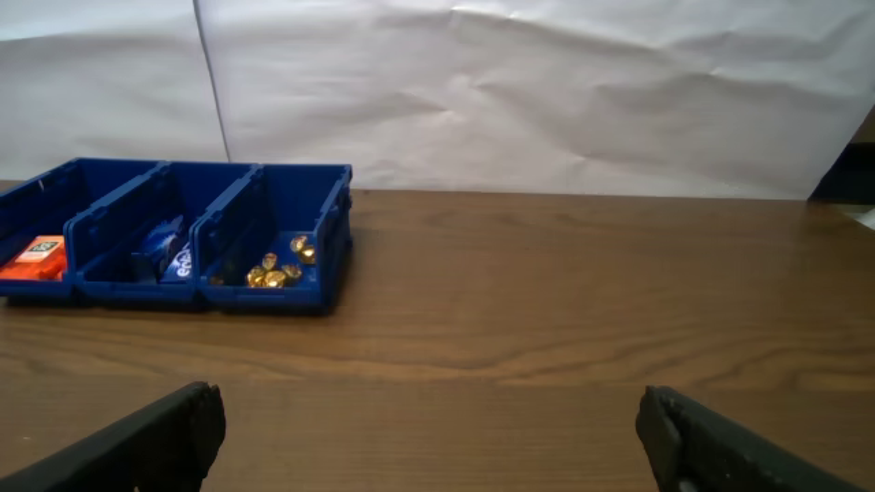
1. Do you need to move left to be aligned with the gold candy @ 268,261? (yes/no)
Yes.
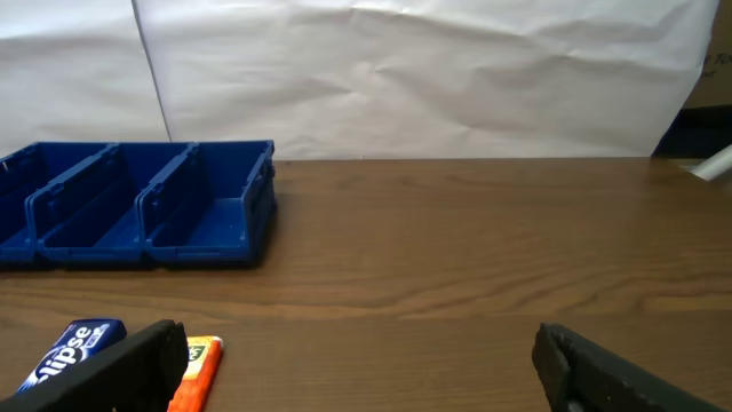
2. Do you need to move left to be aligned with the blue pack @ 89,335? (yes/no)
Yes.
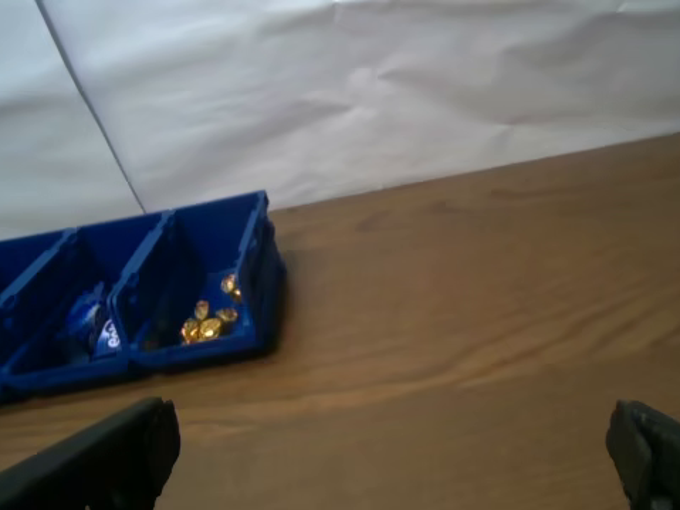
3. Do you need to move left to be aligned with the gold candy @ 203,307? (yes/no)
Yes.
